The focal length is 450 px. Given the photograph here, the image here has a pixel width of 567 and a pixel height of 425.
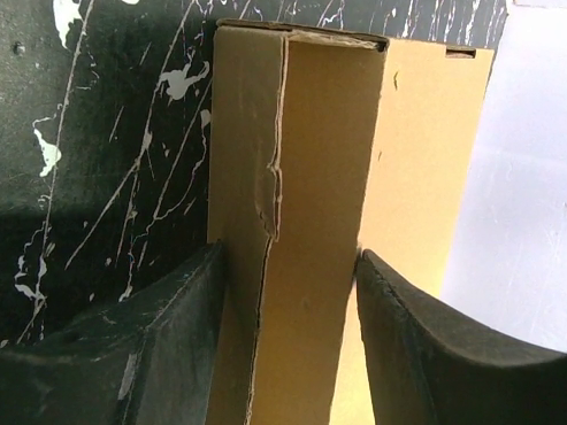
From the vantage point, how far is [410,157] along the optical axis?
0.154 m

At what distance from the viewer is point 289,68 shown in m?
0.128

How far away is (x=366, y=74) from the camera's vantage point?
118 mm

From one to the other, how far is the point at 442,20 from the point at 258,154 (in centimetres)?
31.9

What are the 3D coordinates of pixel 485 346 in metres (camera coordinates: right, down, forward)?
(0.032, 0.021, 0.070)

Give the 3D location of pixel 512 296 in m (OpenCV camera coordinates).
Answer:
(0.365, 0.135, 0.710)

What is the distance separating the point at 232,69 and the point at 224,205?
0.147ft

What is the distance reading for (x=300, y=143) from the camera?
13.4 centimetres

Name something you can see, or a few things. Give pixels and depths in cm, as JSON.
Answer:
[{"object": "cardboard", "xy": [324, 152], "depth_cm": 13.0}]

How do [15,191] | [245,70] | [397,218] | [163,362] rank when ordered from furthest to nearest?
[397,218], [245,70], [15,191], [163,362]

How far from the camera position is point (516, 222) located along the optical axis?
70.8cm

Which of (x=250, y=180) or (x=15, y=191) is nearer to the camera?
(x=15, y=191)

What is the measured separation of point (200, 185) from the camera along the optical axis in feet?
0.536

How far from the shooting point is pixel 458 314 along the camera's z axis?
0.295 feet

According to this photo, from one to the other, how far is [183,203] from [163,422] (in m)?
0.086

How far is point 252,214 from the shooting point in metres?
0.139

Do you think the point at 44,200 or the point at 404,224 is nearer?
the point at 44,200

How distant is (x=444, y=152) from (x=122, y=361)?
168 millimetres
